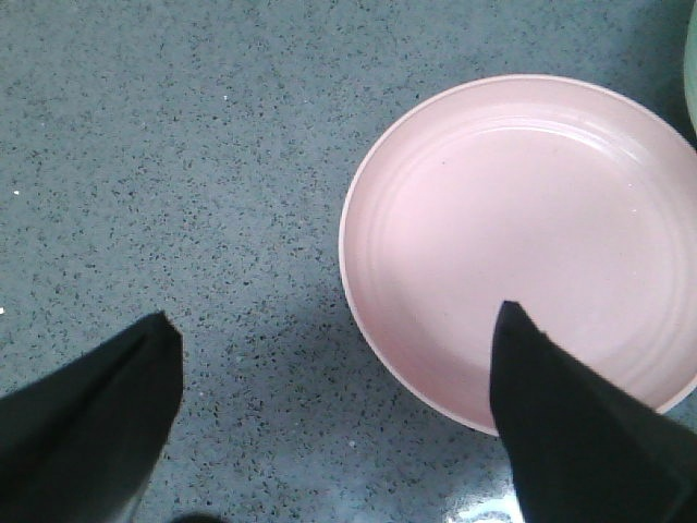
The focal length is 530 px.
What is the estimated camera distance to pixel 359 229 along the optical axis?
0.302m

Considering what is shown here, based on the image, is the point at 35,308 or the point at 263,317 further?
the point at 35,308

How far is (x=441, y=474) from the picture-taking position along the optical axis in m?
0.265

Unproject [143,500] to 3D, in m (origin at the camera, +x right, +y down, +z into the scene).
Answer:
(-0.107, 0.136, 0.278)

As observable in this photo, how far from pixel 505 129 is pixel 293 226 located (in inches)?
5.43

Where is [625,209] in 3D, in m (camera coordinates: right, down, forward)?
(0.150, -0.015, 0.293)

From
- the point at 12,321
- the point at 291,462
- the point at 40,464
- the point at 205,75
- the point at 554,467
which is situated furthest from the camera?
the point at 205,75

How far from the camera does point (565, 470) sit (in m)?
0.086

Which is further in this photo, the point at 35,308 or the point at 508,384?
the point at 35,308

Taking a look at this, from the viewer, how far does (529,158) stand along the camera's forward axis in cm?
31.1

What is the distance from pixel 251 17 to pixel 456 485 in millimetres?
327

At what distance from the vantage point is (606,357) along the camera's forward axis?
267 mm

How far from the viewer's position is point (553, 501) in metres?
0.089

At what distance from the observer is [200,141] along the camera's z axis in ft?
1.155

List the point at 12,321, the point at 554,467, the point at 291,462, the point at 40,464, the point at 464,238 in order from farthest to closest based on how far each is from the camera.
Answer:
the point at 12,321 > the point at 464,238 > the point at 291,462 > the point at 554,467 > the point at 40,464

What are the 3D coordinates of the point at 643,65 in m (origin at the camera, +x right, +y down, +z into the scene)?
(0.180, -0.105, 0.330)

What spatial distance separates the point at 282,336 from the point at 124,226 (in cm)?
12.7

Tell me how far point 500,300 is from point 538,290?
0.068 ft

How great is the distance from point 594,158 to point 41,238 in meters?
0.339

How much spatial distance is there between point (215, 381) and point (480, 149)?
0.660ft

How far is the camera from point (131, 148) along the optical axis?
35.7 cm

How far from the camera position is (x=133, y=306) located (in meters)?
0.317
